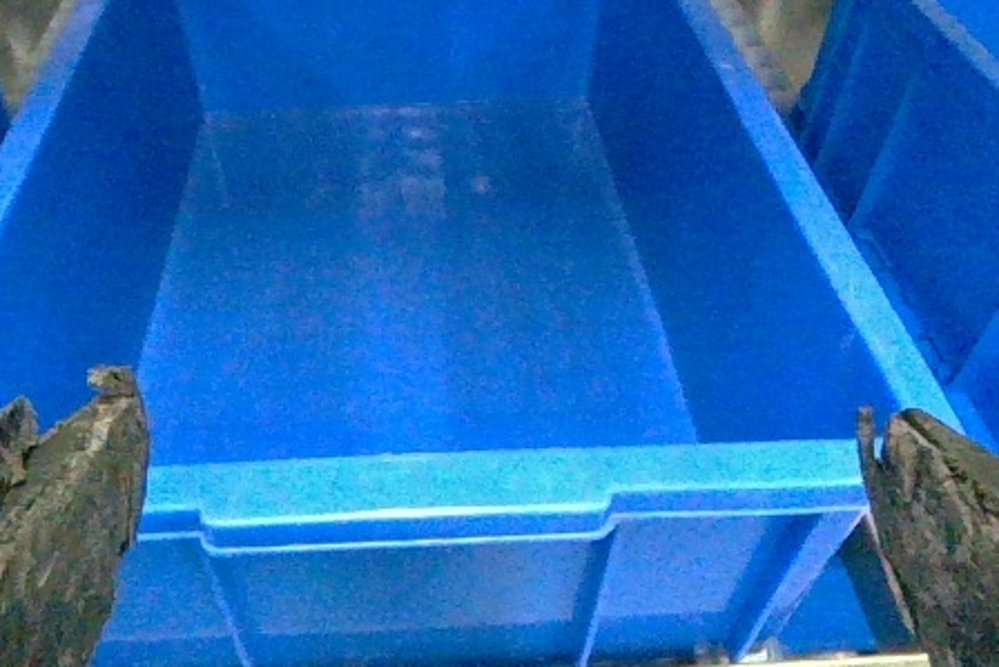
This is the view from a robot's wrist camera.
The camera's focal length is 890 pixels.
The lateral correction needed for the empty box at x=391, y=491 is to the left.
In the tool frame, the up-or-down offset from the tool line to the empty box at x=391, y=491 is 0.128 meters down.
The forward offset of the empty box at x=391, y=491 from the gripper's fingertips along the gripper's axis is 0.112 meters.
